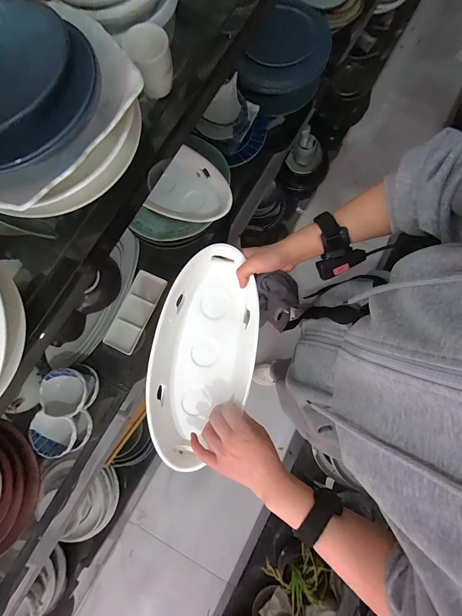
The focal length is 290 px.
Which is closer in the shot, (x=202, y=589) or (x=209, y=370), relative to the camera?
(x=209, y=370)

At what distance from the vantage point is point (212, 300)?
0.46 meters

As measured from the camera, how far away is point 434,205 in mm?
317

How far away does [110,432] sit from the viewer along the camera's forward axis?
3.844ft

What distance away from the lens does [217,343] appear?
46.6 centimetres

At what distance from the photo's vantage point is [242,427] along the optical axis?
1.274 feet

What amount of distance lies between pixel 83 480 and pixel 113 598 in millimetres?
568

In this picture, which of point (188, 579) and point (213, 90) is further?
point (188, 579)

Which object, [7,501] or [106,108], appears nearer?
[106,108]

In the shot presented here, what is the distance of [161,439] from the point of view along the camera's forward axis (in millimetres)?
418

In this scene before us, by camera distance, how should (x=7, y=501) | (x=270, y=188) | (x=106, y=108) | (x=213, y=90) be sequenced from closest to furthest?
(x=106, y=108) < (x=7, y=501) < (x=213, y=90) < (x=270, y=188)

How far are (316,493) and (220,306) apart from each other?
11.31 inches

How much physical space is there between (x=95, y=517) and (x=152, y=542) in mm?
288

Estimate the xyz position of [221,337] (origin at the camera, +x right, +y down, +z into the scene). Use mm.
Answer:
(-16, 48, 467)

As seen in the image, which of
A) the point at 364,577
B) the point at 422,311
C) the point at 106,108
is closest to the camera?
the point at 422,311

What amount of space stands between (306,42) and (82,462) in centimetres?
132.9

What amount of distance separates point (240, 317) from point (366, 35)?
5.834 ft

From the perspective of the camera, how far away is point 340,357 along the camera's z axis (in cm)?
32.3

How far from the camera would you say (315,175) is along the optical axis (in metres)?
1.30

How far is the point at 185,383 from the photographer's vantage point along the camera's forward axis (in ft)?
1.51

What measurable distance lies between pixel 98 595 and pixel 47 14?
1749 mm

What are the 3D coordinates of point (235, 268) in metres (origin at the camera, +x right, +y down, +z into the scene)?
(0.006, -0.062, 0.451)

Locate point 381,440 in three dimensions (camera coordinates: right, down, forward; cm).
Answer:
(12.4, 10.9, 23.7)
